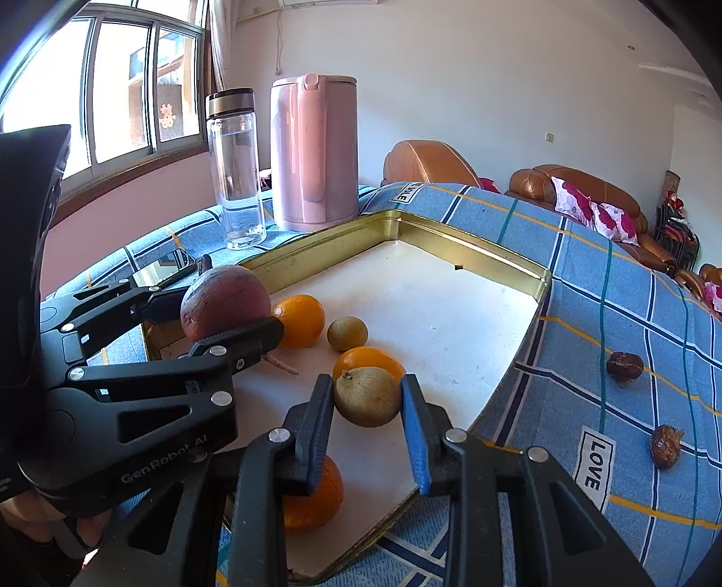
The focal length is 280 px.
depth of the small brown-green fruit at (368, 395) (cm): 10.3
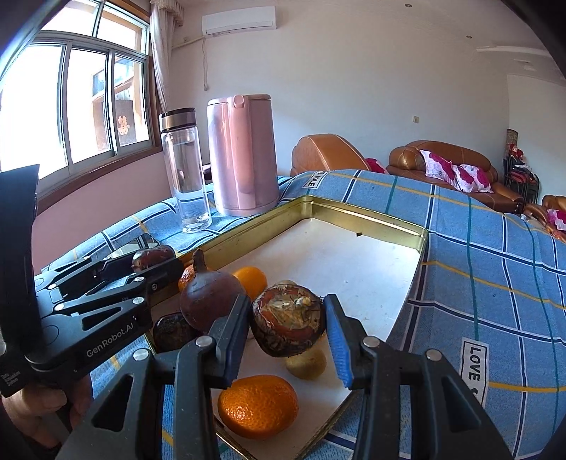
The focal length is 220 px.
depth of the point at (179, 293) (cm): 21.3
